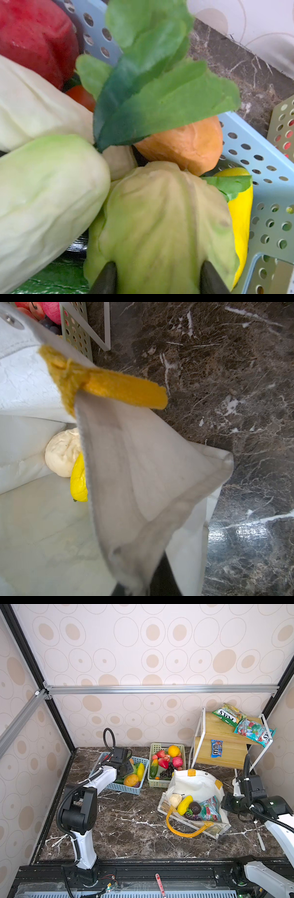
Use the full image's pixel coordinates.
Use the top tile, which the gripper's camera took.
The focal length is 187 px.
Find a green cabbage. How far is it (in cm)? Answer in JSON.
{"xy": [161, 226], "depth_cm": 8.0}
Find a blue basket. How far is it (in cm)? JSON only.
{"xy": [276, 185], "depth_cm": 17.3}
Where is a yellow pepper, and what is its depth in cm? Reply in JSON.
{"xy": [242, 208], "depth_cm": 16.2}
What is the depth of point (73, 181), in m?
0.075
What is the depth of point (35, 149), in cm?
7.5
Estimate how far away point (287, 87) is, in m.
0.287
